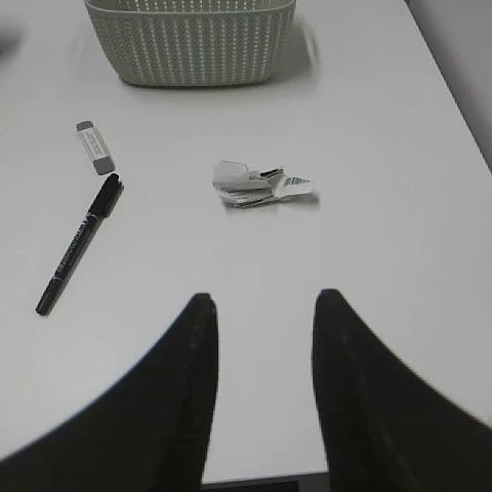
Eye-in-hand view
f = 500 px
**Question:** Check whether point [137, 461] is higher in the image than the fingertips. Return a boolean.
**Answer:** false

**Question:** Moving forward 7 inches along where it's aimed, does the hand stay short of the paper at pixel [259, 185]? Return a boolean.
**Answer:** true

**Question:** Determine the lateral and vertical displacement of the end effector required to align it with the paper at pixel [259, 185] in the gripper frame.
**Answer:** left by 0.1 inches / down by 2.6 inches

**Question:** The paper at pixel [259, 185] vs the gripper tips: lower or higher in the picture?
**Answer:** higher

